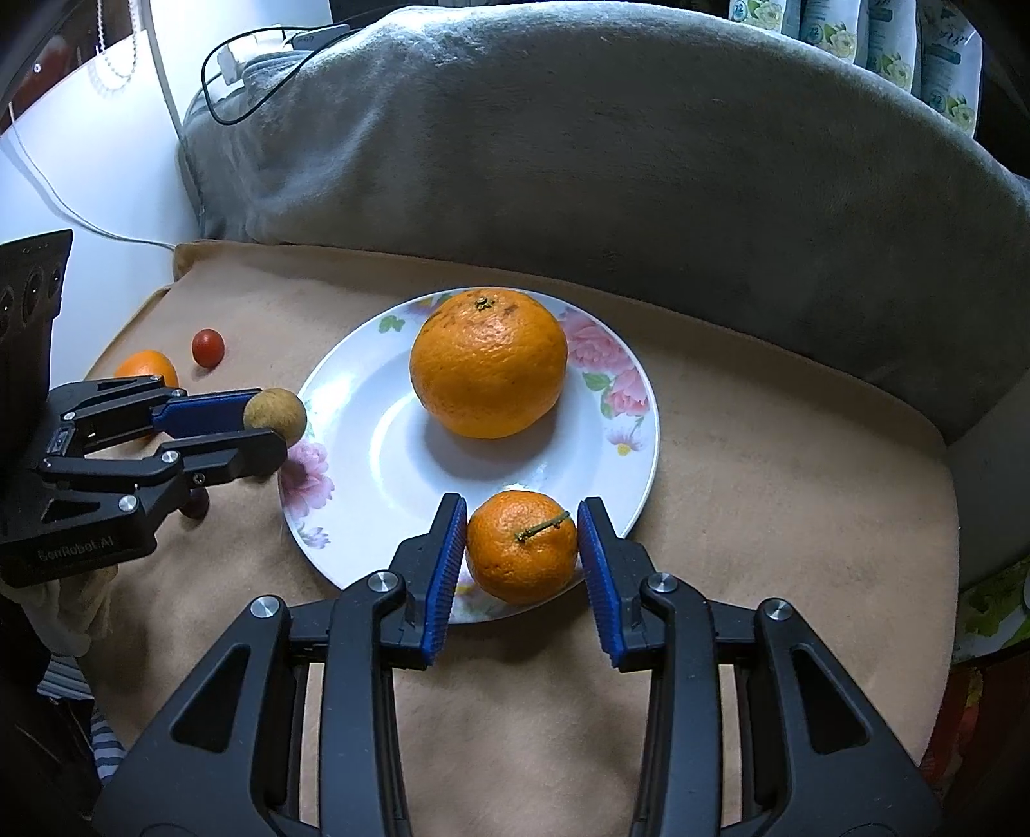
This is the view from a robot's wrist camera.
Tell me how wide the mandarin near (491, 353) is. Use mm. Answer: About 67 mm
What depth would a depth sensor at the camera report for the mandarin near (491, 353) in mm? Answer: About 155 mm
